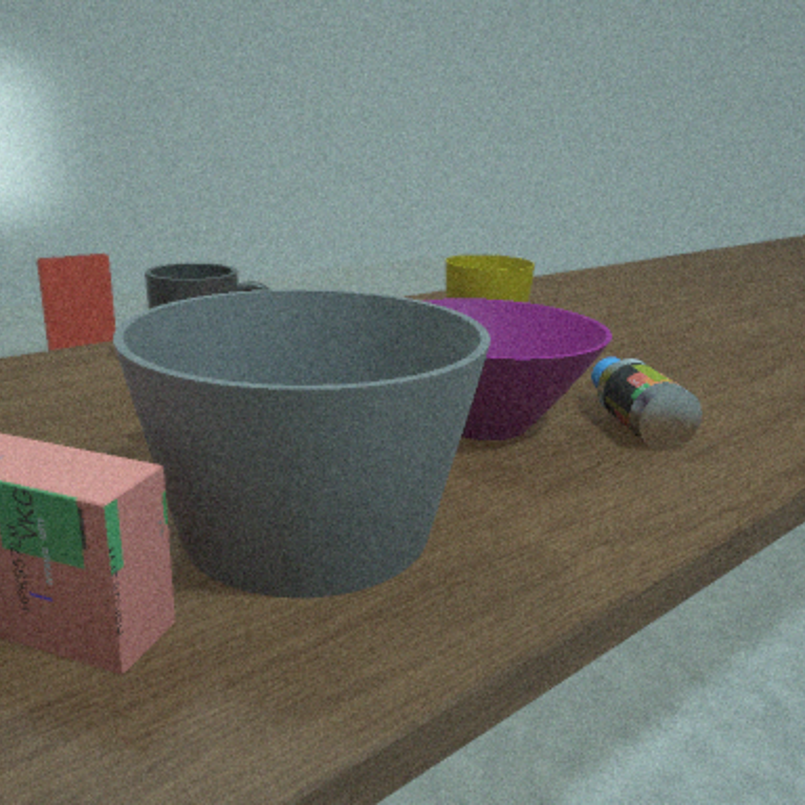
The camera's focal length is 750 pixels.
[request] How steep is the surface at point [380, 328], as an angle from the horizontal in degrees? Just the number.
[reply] 78
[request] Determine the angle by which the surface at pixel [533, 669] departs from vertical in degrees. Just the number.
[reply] 1
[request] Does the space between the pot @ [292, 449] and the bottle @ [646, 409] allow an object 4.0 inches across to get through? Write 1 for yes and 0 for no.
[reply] 1
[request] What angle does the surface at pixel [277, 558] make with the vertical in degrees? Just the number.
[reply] 13
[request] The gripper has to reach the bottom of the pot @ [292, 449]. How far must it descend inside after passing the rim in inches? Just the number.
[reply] 4.3
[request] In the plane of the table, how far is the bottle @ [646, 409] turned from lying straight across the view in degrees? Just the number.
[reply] 80
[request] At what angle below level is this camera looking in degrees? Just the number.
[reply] 20
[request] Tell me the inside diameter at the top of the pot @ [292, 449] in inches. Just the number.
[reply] 7.0
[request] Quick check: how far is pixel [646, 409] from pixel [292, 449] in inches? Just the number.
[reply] 12.2
